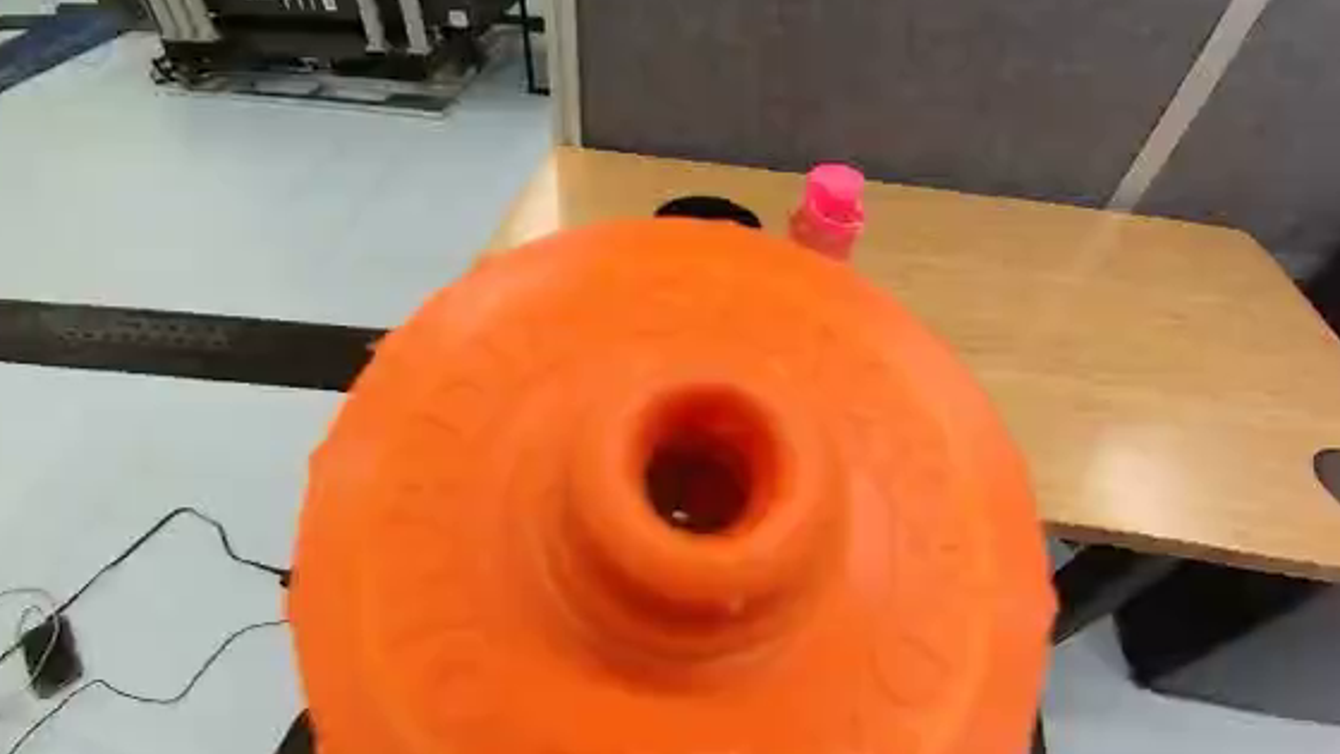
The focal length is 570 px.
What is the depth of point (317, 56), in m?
2.68
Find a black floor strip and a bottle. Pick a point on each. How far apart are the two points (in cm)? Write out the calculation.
Black floor strip: at (202, 345), depth ≈ 168.6 cm
Bottle: at (831, 214), depth ≈ 51.9 cm
Offset in the image plane ≈ 147.1 cm
Depth offset = 168.6 - 51.9 = 116.7 cm
Total distance = √(offset in the image plane² + depth offset²) = √(147.1² + 116.7²) = 187.8 cm
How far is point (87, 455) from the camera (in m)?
1.44
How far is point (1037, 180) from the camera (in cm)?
86.5
